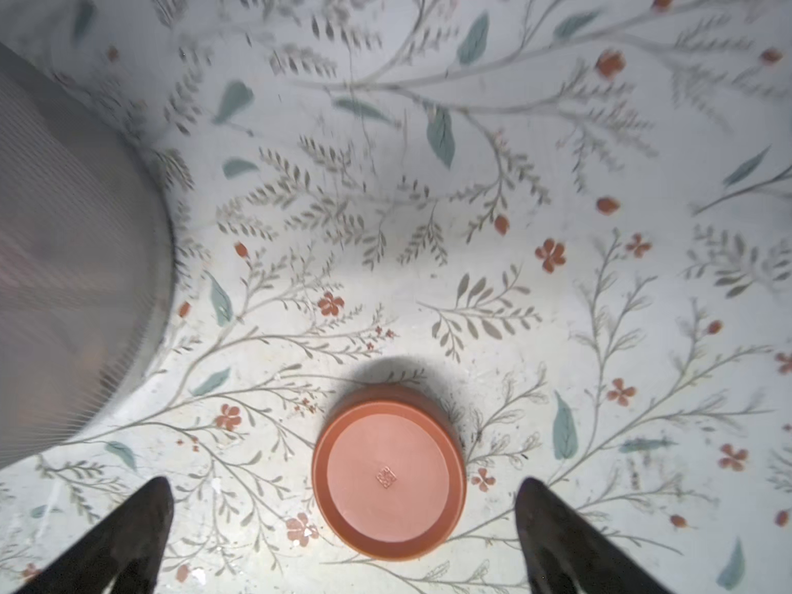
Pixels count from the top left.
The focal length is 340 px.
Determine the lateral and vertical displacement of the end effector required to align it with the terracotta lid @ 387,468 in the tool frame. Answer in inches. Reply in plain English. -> The sideways and vertical offset from the gripper's axis to the terracotta lid @ 387,468 is 0.8 inches right and 2.8 inches down.
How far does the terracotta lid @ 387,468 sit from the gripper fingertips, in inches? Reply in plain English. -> The terracotta lid @ 387,468 lies roughly 4.0 inches from the fingertips.
